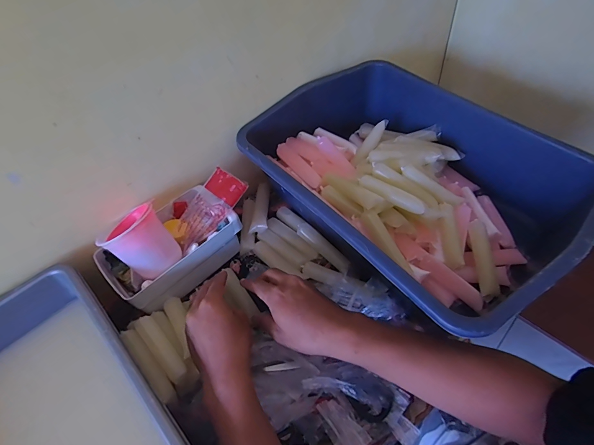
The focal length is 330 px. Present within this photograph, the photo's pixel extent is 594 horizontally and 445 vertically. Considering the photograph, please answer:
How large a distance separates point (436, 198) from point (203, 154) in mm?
382

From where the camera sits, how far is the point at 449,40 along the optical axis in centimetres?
92.3

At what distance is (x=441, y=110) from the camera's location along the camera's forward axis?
58.5 cm

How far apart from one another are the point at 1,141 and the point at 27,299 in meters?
0.262

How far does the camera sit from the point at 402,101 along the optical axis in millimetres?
641

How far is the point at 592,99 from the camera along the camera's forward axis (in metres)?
0.688

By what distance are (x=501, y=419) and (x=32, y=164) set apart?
59.2 cm

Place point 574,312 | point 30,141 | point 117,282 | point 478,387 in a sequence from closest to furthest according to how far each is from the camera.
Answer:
point 478,387 → point 30,141 → point 117,282 → point 574,312

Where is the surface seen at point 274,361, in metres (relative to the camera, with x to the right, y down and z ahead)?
(-0.029, 0.188, 0.452)

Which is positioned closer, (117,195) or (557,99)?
(117,195)

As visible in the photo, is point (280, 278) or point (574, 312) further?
point (574, 312)

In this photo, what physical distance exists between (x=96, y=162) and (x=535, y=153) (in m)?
0.638

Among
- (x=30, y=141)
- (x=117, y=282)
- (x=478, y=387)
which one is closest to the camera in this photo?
(x=478, y=387)

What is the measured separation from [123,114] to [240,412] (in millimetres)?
389

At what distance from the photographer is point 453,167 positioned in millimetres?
621

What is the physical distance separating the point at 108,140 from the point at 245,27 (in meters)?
0.249

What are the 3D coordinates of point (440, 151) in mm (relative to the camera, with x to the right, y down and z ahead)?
(251, -124, 564)

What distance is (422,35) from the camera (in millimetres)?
939

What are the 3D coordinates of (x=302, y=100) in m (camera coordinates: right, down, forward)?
(0.012, -0.229, 0.622)

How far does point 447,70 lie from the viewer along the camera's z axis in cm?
101.0

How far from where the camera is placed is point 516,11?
69.1cm

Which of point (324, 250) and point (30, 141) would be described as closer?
point (30, 141)

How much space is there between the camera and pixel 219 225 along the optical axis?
1.760 ft
